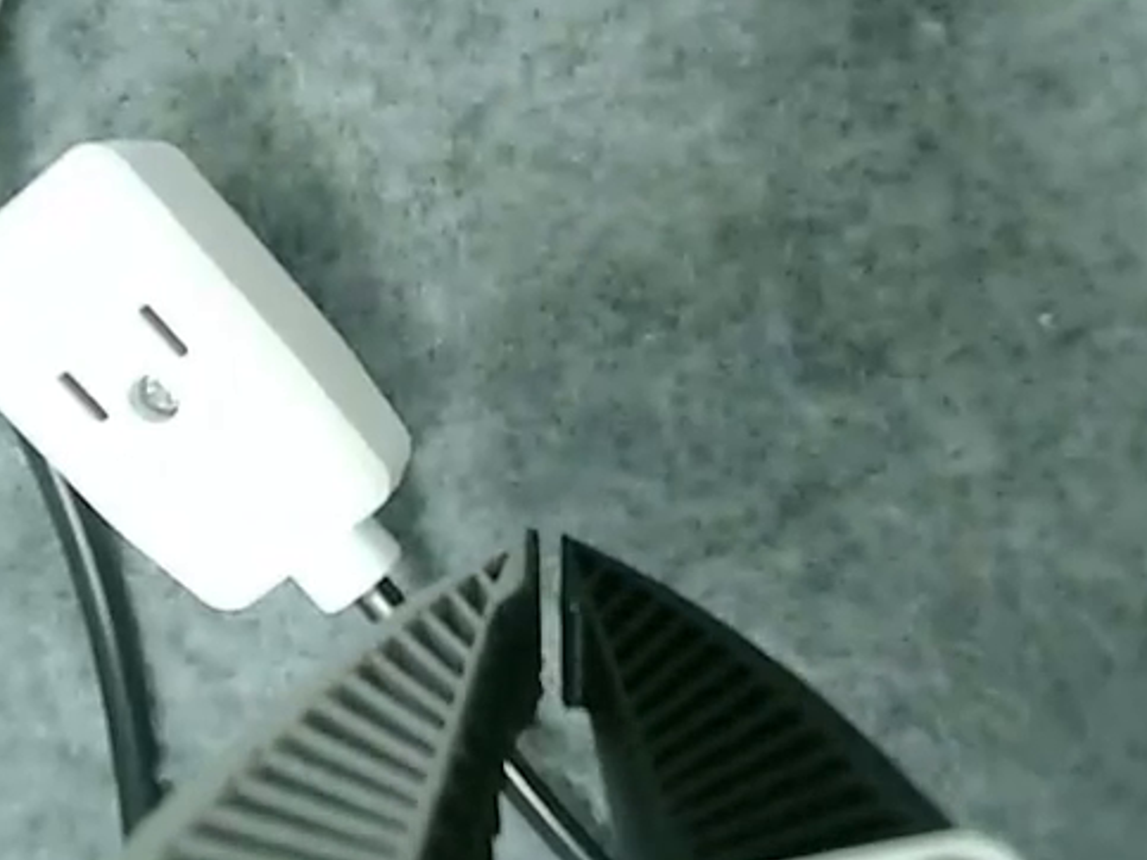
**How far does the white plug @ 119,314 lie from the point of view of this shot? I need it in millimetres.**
114

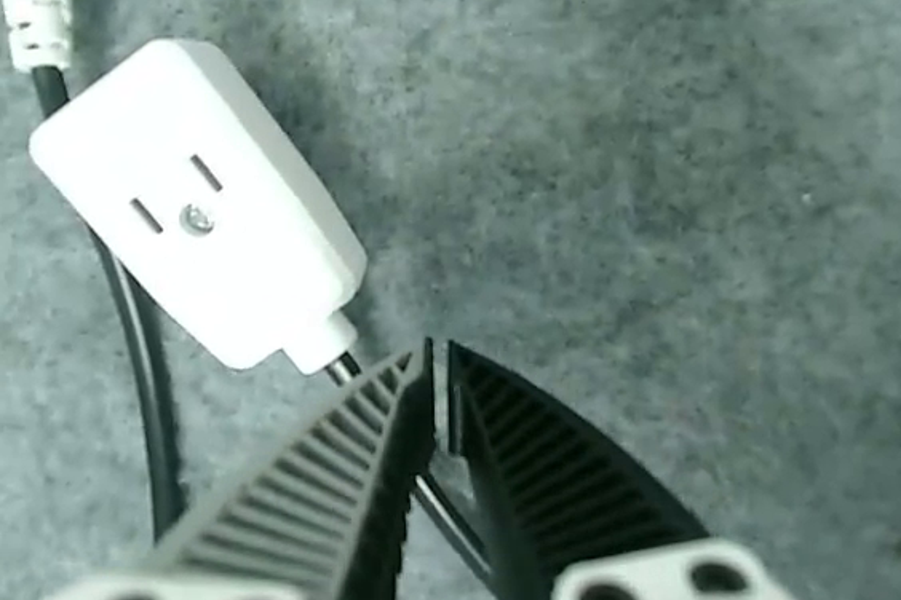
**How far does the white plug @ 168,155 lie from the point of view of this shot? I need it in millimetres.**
111

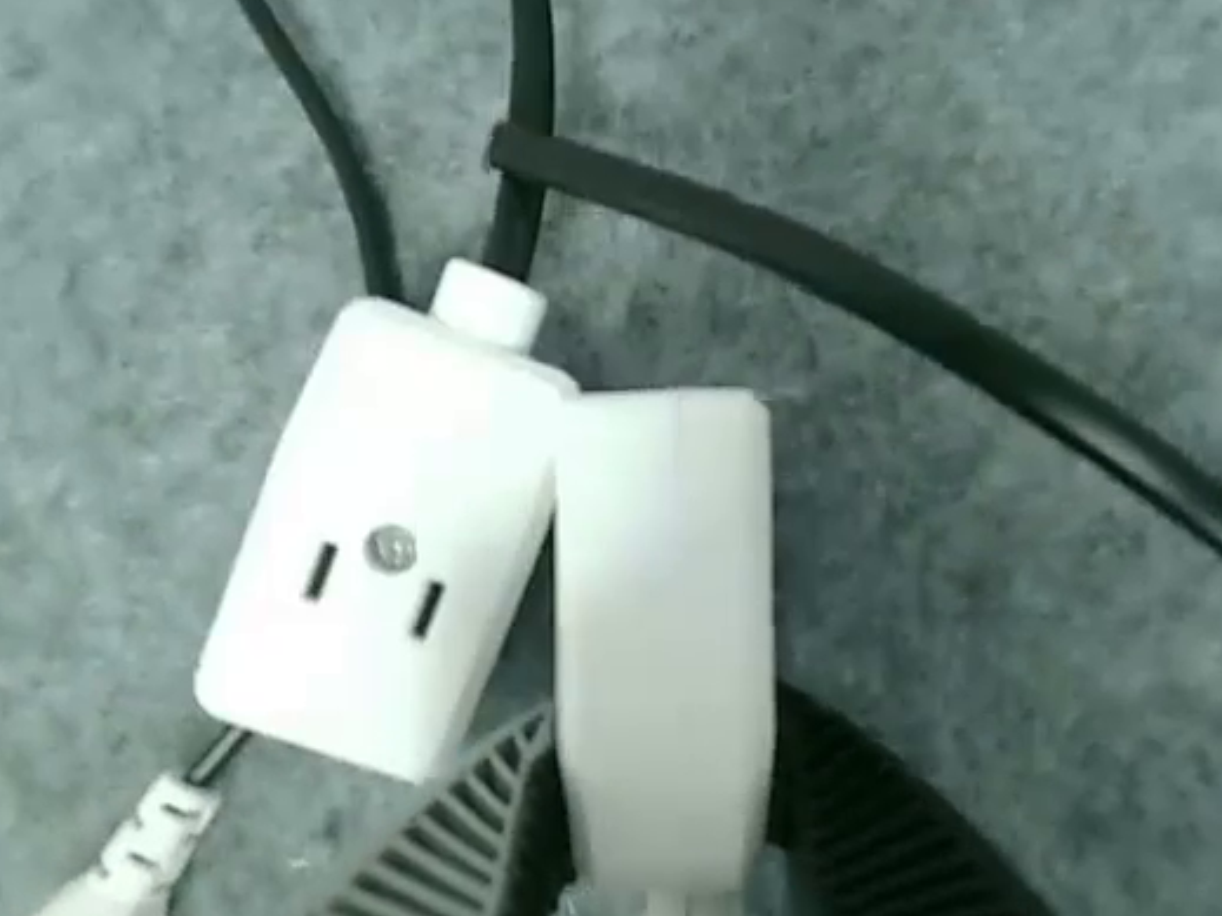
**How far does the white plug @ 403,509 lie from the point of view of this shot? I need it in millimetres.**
110

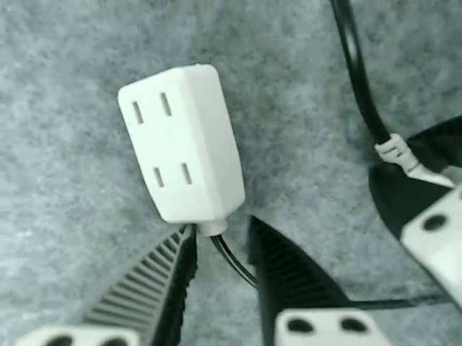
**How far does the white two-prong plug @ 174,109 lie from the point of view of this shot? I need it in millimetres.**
100

